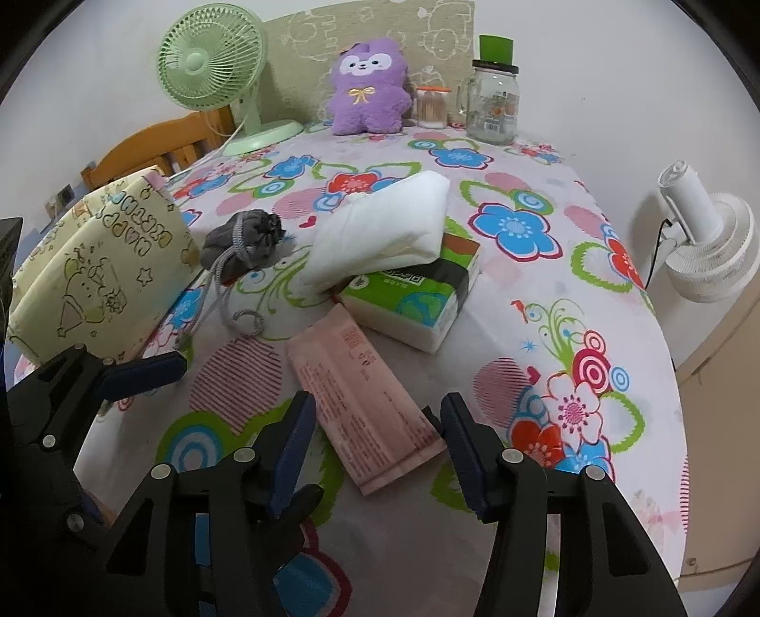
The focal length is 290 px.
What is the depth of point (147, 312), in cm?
16.2
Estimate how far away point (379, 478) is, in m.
0.108
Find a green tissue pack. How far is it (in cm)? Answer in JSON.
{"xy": [413, 299], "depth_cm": 13.9}
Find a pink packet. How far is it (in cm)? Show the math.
Pixel: (366, 399)
Opposite edges: (320, 425), (394, 375)
Apparent size = sqrt((394 - 320)^2 + (425 - 375)^2) = 89 px
True size ≈ 4.0 cm
Distance = focal length * true size / apparent size = 290 * 4.0 / 89 = 13.0 cm
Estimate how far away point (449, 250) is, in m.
0.158
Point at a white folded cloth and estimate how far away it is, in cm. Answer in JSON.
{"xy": [385, 228], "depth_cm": 13.8}
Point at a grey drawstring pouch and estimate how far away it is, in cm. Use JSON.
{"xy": [242, 245], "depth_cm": 18.1}
